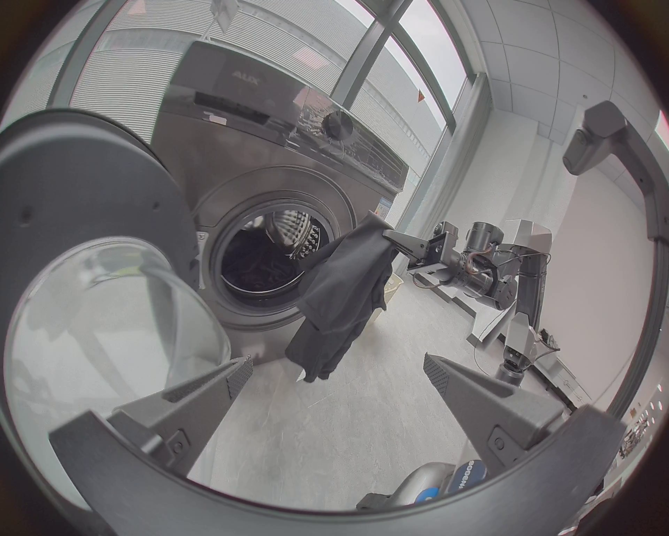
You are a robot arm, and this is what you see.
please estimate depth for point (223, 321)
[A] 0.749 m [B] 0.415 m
B
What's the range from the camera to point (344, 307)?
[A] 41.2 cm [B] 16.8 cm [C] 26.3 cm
C
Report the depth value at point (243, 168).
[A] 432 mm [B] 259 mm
B
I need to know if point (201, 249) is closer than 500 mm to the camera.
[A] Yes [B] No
A
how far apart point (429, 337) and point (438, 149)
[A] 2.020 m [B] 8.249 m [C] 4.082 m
A
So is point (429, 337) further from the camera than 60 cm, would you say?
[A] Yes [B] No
A
